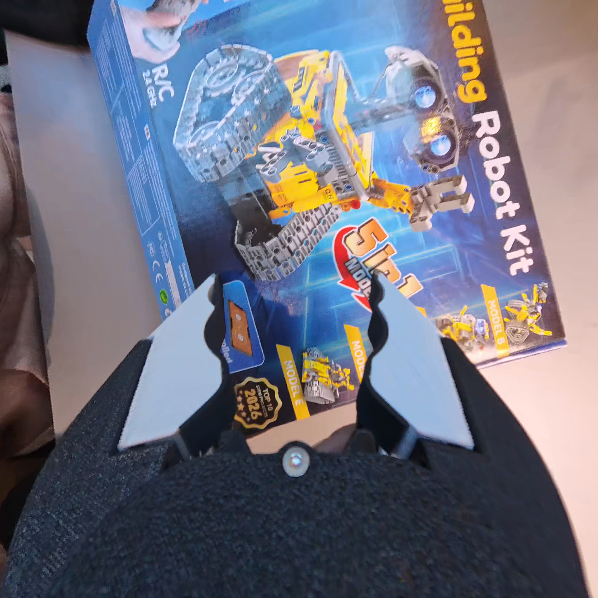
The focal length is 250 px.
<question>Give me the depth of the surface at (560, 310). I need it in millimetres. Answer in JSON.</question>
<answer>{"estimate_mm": 223}</answer>
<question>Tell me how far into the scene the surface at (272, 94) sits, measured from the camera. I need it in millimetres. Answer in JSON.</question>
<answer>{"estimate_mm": 151}</answer>
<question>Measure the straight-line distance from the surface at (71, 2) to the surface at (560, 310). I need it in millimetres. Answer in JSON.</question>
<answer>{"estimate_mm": 488}</answer>
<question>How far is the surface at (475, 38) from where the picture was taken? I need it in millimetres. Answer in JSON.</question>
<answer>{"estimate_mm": 154}</answer>
